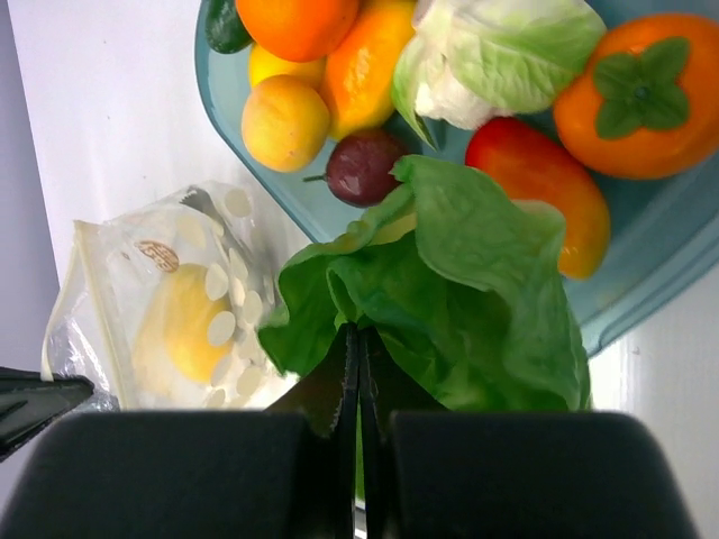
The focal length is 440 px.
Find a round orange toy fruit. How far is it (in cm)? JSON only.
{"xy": [300, 30], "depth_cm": 26.4}
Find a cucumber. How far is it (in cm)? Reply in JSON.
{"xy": [226, 33], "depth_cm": 31.5}
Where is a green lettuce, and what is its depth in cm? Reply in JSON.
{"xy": [445, 266], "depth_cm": 12.9}
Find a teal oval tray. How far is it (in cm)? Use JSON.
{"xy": [665, 221], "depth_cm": 25.9}
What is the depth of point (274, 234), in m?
0.447
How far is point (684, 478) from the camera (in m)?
0.283
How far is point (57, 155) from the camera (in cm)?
68.0
